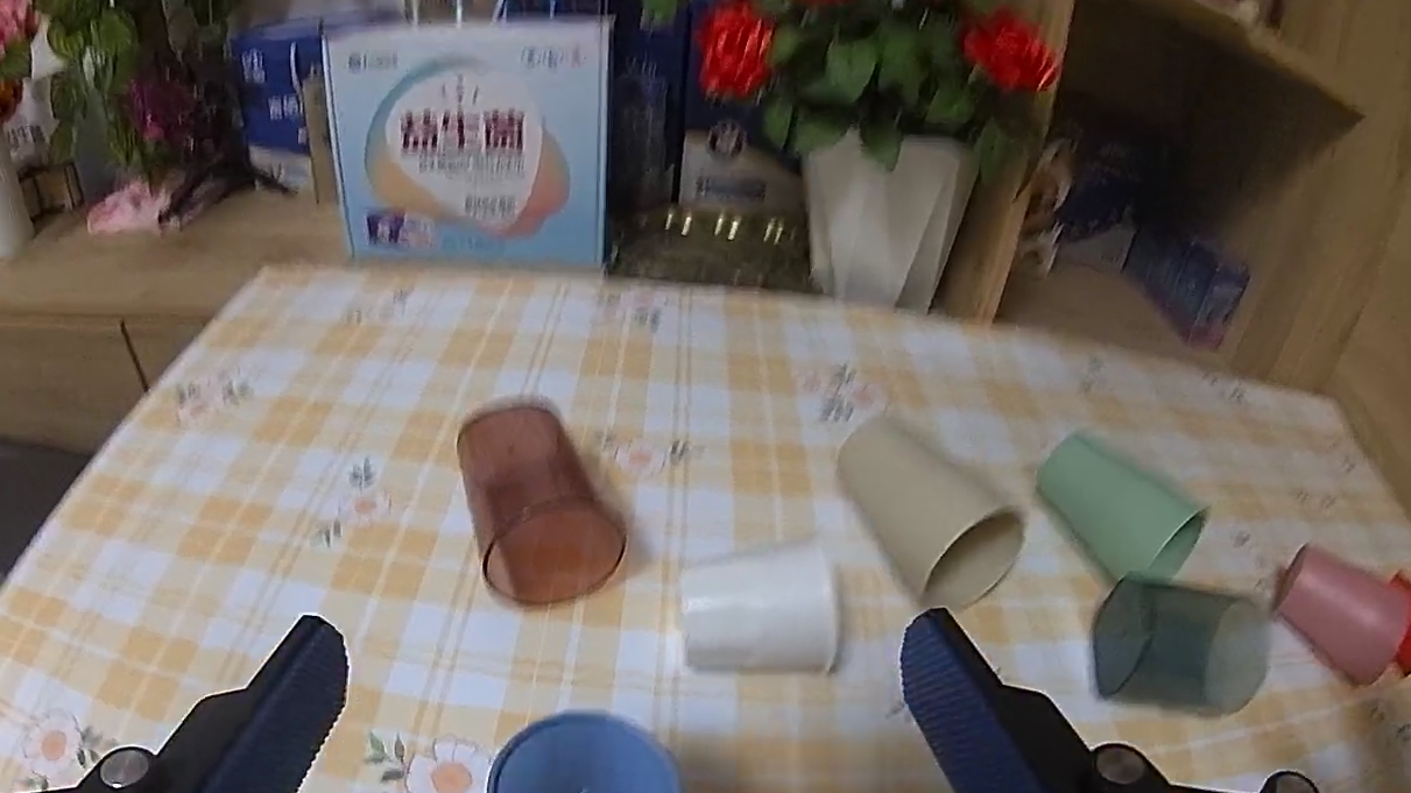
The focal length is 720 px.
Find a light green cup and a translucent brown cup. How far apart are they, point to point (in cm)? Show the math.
Light green cup: pixel (1126, 516), depth ≈ 33.9 cm
Translucent brown cup: pixel (550, 537), depth ≈ 32.3 cm
Offset in the image plane ≈ 32.6 cm
Depth offset = 33.9 - 32.3 = 1.6 cm
Total distance = √(offset in the image plane² + depth offset²) = √(32.6² + 1.6²) = 32.6 cm
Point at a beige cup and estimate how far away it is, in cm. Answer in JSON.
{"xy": [951, 537], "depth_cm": 31.3}
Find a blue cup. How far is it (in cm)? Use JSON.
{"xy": [581, 790], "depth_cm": 18.0}
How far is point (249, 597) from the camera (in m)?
0.34
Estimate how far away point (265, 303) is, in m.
0.58
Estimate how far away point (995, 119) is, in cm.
45.2
